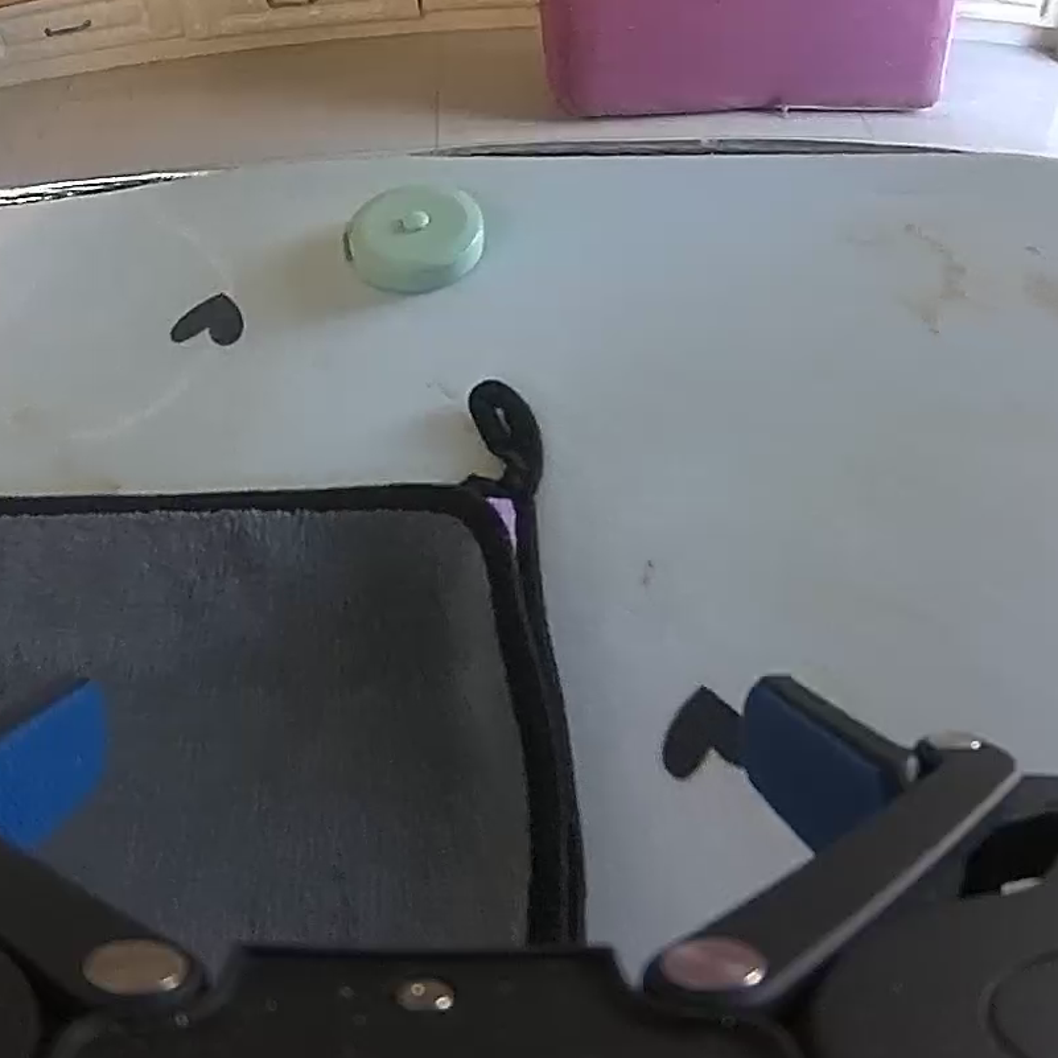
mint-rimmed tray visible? No.
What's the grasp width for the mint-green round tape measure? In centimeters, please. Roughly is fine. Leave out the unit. 5
